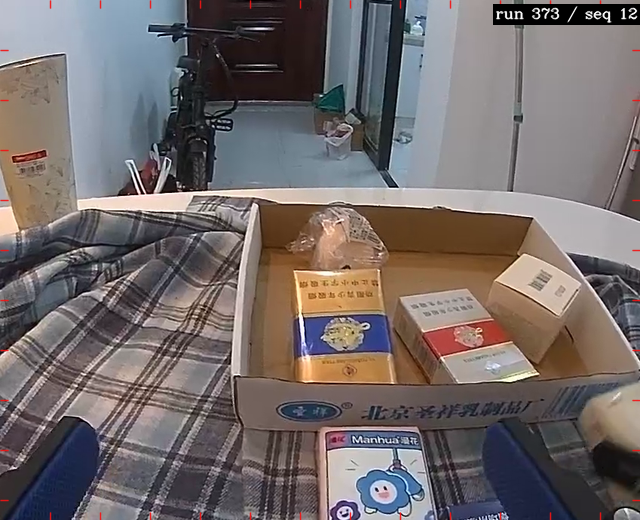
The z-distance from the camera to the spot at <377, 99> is 2.67m.
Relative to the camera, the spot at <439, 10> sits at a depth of 1.45m.
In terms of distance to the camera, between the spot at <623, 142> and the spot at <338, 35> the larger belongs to the spot at <338, 35>.
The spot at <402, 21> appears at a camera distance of 2.27m.
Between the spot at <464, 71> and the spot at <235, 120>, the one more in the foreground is the spot at <464, 71>.
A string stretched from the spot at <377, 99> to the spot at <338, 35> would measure 1.17m.
